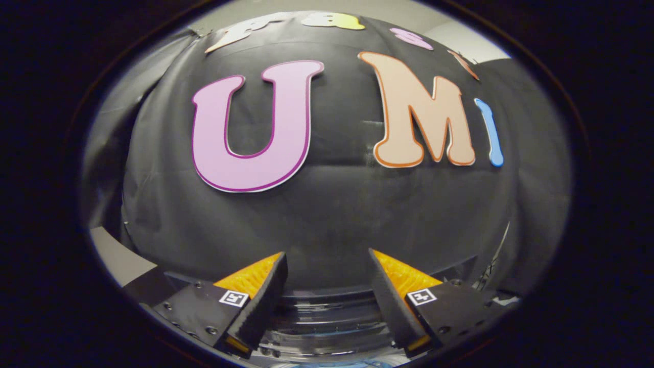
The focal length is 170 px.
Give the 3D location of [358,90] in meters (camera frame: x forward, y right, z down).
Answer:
(0.273, 0.055, -0.230)

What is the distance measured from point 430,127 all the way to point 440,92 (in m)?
0.142

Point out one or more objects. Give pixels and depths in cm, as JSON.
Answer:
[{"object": "small square marker tag", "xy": [234, 298], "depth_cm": 5.6}]

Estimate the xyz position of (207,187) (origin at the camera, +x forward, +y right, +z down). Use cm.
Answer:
(28.7, -26.3, -0.8)

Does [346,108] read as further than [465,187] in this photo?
No

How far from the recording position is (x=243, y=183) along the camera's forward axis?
29.0cm

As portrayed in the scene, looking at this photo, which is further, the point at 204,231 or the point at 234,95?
the point at 204,231

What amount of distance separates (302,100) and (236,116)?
0.141 m

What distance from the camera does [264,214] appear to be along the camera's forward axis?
300mm

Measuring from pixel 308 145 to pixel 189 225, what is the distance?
35.8cm

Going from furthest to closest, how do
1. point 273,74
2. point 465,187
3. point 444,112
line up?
point 465,187
point 444,112
point 273,74

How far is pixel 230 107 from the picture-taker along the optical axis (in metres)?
0.267

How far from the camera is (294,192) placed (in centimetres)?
29.8

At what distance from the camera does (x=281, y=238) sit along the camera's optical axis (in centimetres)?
30.8

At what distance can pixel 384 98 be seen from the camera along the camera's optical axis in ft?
0.858

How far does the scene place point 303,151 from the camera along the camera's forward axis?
28.6 centimetres

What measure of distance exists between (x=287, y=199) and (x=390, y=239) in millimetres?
229

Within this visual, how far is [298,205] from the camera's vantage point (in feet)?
0.989
